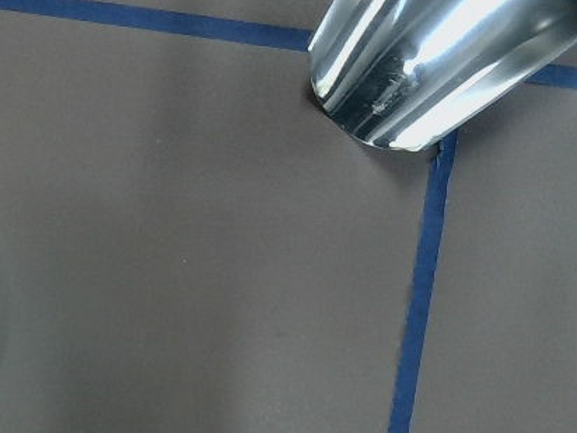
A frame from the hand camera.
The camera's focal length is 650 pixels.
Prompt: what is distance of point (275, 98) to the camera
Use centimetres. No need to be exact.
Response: about 31 centimetres

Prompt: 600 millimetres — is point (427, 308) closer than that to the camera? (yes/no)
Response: yes

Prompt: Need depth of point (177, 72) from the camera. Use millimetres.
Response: about 305 millimetres

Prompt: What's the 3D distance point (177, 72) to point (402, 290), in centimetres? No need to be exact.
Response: about 15 centimetres

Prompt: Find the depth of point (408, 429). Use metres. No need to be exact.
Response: about 0.31 metres

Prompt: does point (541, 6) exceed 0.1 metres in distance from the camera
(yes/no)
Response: yes

